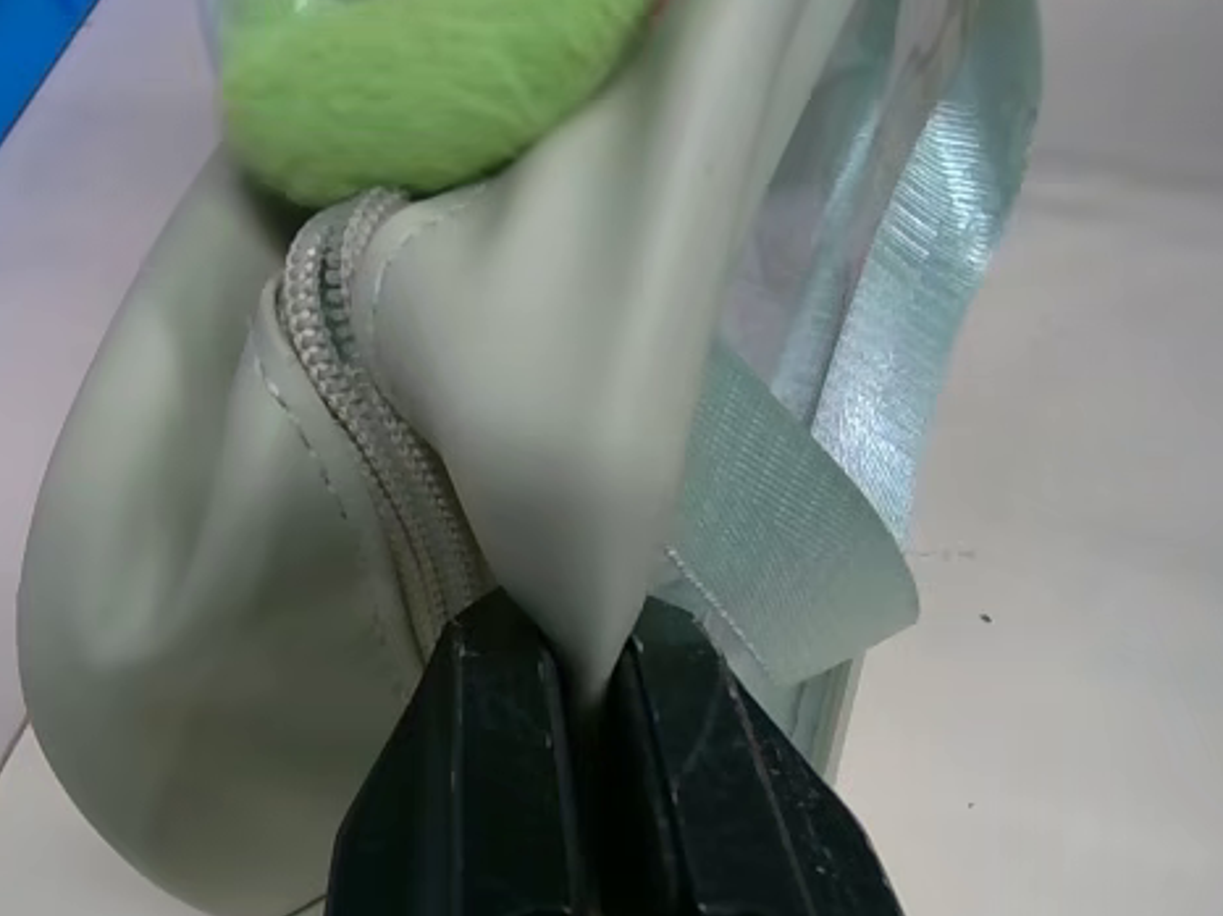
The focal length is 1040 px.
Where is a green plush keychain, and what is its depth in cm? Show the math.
Position in the image: (418, 82)
Edge pixels: (224, 105), (642, 27)
Apparent span = sqrt((642 - 224)**2 + (105 - 27)**2) = 425 px
Real span ~ 3.8 cm
Distance = focal length * real span / apparent span = 1040 * 3.8 / 425 = 9.3 cm
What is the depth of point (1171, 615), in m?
0.219
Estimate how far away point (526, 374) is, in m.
0.077
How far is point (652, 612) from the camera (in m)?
0.080
